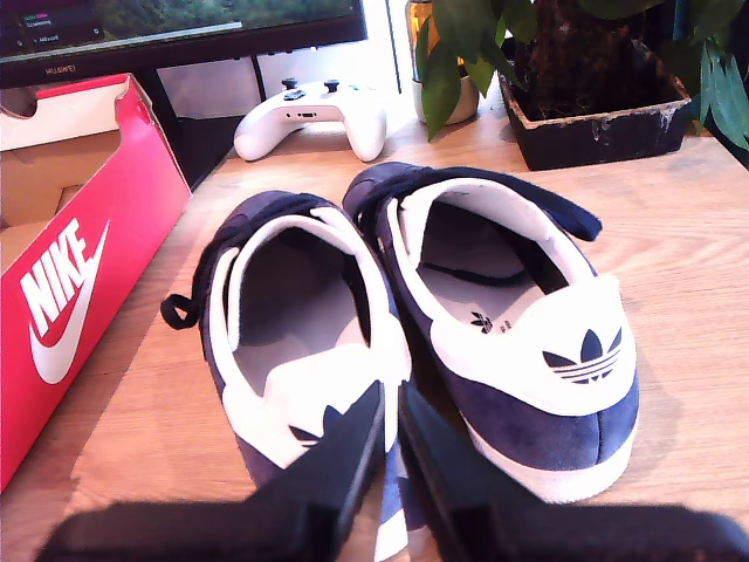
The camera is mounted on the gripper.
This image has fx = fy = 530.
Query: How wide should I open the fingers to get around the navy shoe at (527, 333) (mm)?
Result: It measures about 78 millimeters.
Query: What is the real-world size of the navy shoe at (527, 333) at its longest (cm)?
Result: It measures roughly 15 centimeters.
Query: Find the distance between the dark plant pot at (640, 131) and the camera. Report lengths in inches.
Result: Looks like 16 inches.
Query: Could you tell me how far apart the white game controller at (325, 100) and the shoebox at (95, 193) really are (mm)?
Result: approx 241 millimeters
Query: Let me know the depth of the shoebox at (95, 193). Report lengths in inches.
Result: Depth: 13 inches.
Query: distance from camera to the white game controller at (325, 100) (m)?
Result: Roughly 0.51 meters.
